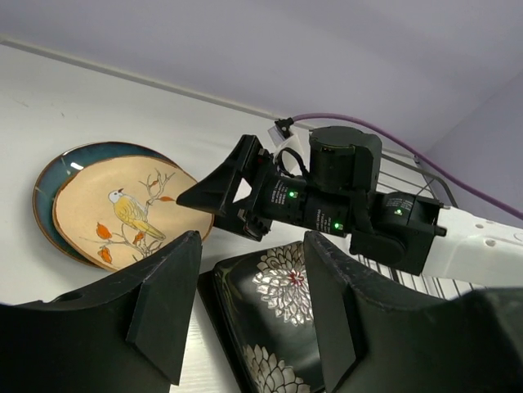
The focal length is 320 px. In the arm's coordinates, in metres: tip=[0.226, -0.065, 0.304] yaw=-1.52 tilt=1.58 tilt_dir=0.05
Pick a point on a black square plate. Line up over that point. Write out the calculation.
Black square plate: at (286, 320)
Spot straight below the gripper: (150, 364)
Error right in the picture ≈ 0.168 m
Error up in the picture ≈ 0.071 m
Picture right, in the arm's axes = (cos(yaw), sin(yaw)) = (cos(-1.52), sin(-1.52)) = (0.051, -0.999)
Picture up, in the arm's axes = (-sin(yaw), cos(yaw)) = (0.999, 0.051)
Move = error right × picture right + error up × picture up = 0.168 × (0.051, -0.999) + 0.071 × (0.999, 0.051) = (0.079, -0.164) m
Goal = tip + move = (0.226, -0.065) + (0.079, -0.164) = (0.305, -0.229) m
Distance to move = √(0.079² + (-0.164)²) = 0.182 m
Lined up to begin with (within 0.02 m)? 0.182 ≥ 0.02, so no
